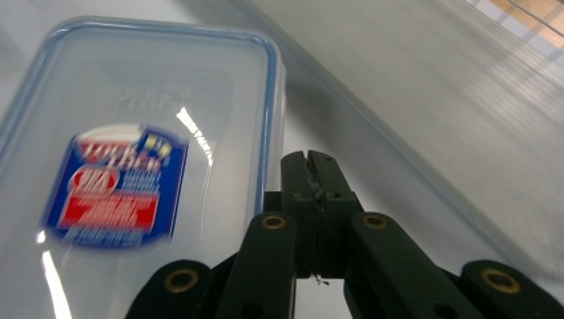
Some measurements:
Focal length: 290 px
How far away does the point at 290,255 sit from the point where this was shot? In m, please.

0.062 m.

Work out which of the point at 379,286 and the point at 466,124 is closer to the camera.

The point at 379,286.

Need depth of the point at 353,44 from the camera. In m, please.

0.236 m.

